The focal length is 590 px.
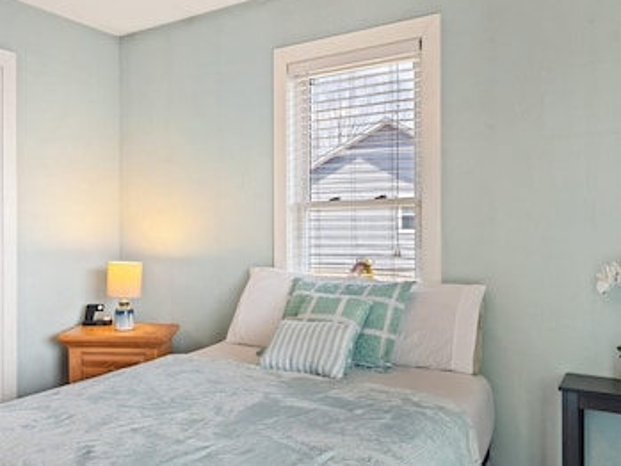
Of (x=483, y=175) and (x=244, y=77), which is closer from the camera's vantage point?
(x=483, y=175)

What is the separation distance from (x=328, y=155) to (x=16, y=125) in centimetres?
185

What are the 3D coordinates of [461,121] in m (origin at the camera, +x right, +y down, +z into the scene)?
(0.71, -0.53, 2.98)

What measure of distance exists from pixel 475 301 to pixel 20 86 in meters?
2.80

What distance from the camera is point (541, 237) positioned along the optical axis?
282 centimetres

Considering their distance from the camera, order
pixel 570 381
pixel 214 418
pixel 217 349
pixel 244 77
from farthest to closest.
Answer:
pixel 244 77
pixel 217 349
pixel 570 381
pixel 214 418

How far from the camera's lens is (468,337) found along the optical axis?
2745 mm

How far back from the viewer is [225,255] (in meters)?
3.66

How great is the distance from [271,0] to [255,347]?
2.01 m

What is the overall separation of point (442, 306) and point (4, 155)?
253 centimetres

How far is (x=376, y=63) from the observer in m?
3.22

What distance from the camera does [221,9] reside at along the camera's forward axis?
3.65 m

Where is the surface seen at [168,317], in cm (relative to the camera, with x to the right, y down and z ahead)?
(-96, 56, 387)

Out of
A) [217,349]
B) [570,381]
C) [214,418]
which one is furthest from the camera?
[217,349]

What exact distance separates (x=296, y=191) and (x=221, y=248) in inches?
24.1

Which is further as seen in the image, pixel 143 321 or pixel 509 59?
pixel 143 321

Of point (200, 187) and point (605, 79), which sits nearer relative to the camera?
point (605, 79)

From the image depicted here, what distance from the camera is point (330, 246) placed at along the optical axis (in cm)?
338

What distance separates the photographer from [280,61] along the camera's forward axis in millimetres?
3451

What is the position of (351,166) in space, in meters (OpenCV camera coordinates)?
(0.21, -0.37, 3.33)

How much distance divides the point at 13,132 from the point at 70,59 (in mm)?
695

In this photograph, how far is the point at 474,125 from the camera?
2.95m

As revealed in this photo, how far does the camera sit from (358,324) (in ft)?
8.72
